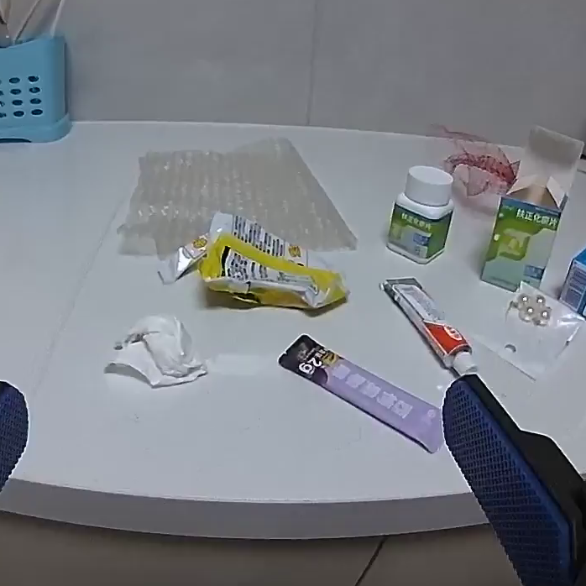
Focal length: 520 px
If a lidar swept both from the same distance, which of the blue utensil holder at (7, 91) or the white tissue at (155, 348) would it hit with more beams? the blue utensil holder
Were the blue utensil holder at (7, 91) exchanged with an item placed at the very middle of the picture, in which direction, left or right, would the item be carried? left
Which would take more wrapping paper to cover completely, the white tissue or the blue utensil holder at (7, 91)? the blue utensil holder
